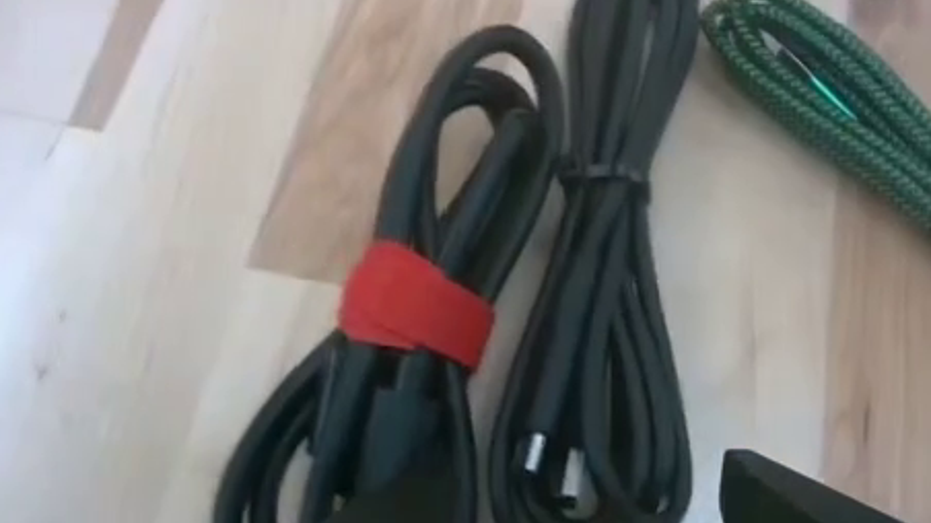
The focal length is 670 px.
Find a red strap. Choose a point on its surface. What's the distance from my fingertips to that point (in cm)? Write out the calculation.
Where the fingertips would meet: at (593, 473), depth ≈ 10.9 cm
Red strap: at (417, 303), depth ≈ 12.3 cm
Ahead = object depth - fingertip depth = 12.3 - 10.9 = 1.4 cm
Right of the fingertips ≈ -3.1 cm
Down from the fingertips ≈ -2.9 cm
Total distance = √(ahead² + right² + down²) = √(1.4² + (-3.1)² + (-2.9)²) = 4.5 cm
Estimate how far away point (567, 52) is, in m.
0.16
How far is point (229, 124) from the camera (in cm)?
16.0
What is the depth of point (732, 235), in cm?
16.0
